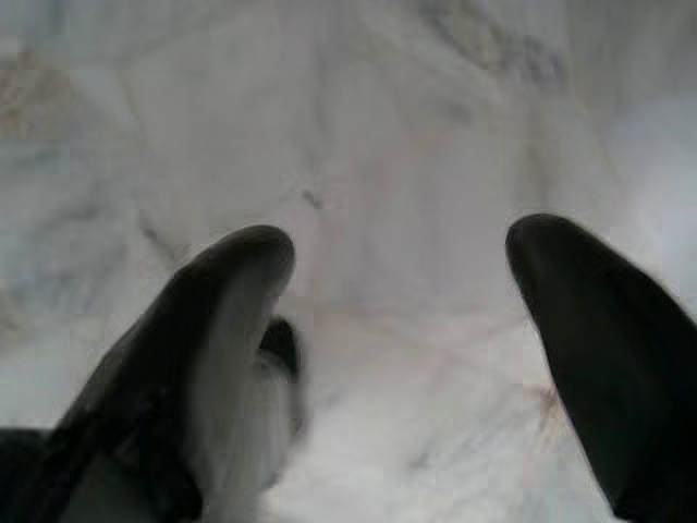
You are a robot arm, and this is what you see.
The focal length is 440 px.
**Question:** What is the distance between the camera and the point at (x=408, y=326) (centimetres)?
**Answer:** roughly 65.3 centimetres

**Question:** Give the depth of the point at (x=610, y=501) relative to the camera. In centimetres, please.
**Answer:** roughly 7.0 centimetres

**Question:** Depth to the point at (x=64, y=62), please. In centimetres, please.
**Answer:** roughly 76.2 centimetres

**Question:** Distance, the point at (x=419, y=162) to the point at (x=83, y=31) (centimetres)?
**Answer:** roughly 64.9 centimetres

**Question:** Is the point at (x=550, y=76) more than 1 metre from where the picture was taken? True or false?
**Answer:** false

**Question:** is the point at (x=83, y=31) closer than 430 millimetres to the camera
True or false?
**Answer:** false

